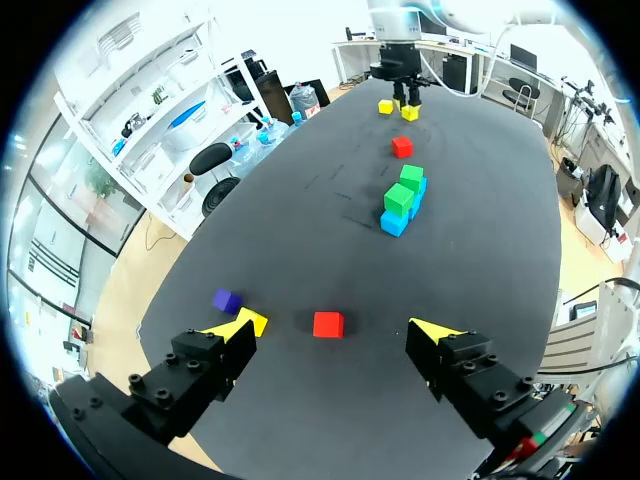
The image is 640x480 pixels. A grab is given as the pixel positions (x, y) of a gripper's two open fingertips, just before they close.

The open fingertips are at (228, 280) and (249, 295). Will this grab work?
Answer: No

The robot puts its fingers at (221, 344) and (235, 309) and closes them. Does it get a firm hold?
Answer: No

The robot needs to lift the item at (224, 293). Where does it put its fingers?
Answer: [[223, 323], [237, 283]]

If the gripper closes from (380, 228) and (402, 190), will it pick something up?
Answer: No

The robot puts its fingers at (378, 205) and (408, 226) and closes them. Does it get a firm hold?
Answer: Yes

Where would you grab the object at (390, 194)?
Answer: [[381, 203], [413, 219]]

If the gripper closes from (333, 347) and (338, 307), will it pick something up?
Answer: Yes

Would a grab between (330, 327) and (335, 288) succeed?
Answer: No

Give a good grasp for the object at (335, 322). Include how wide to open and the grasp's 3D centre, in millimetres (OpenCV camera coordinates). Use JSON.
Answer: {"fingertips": [[311, 326], [351, 327]], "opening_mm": 51, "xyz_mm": [2, 103, 251]}

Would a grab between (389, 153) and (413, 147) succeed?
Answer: Yes

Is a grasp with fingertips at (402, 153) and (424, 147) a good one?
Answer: No

